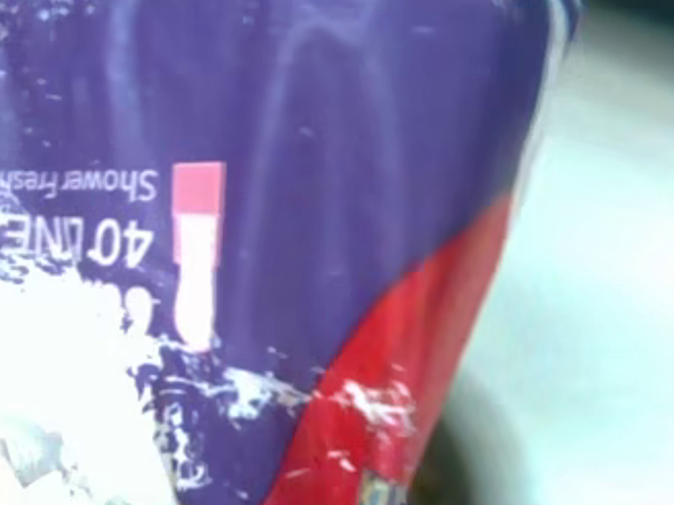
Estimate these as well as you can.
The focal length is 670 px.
**Question:** From this vantage point, how far off is pixel x=330, y=79 (centimetres)? A rough figure will do. Reply in plain English.
**Answer:** Somewhere near 8 centimeters.

**Question:** Please compare pixel x=561, y=332 and pixel x=301, y=141 and say which is nearer to the camera. Reply in plain English.
**Answer:** Pixel x=301, y=141 is nearer.

**Question:** Let me know the depth of pixel x=530, y=452. (in centimetres) A rough figure will do. Reply in plain English.
**Answer:** About 56 centimeters from the camera.

